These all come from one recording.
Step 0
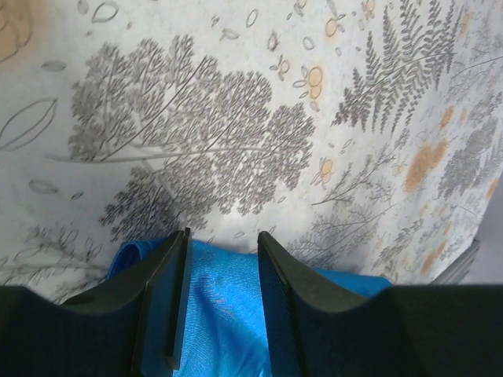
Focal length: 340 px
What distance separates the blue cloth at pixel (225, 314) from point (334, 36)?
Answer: 0.147 meters
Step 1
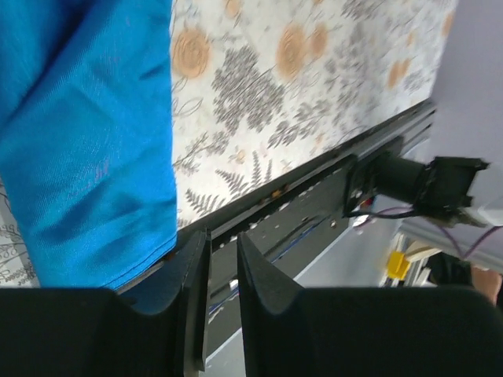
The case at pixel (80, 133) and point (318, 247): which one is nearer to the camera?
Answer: the case at pixel (80, 133)
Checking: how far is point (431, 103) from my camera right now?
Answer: 0.719 meters
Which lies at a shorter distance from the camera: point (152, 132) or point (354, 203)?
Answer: point (152, 132)
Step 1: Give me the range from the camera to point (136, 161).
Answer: 0.166 meters
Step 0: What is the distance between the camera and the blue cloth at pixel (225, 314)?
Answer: 0.158 meters
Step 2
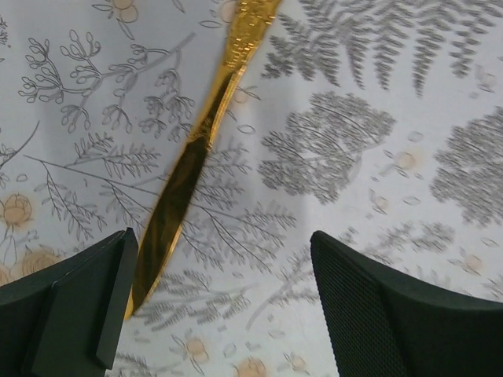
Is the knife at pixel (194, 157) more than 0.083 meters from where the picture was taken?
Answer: yep
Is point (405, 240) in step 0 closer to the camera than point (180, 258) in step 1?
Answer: nope
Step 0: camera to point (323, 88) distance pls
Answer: 0.183 meters
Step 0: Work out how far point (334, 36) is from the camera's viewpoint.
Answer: 0.174 meters
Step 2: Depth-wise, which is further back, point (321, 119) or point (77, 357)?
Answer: point (321, 119)
